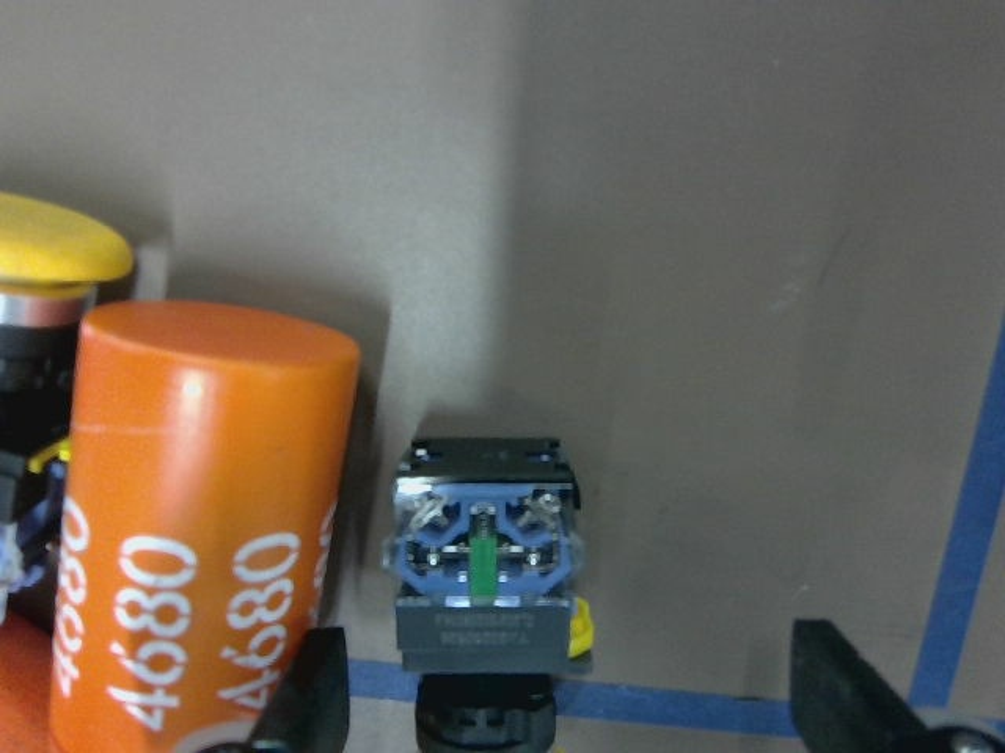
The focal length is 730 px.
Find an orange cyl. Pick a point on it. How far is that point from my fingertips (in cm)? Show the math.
Where the fingertips would meet: pixel (563, 640), depth ≈ 16.0 cm
Orange cyl: pixel (211, 407), depth ≈ 11.2 cm
Ahead = object depth - fingertip depth = 11.2 - 16.0 = -4.8 cm
Right of the fingertips ≈ -5.8 cm
Down from the fingertips ≈ -5.3 cm
Distance = √(ahead² + right² + down²) = √((-4.8)² + (-5.8)² + (-5.3)²) = 9.2 cm
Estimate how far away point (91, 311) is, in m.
0.124
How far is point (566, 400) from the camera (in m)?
0.158
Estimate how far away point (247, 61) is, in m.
0.143
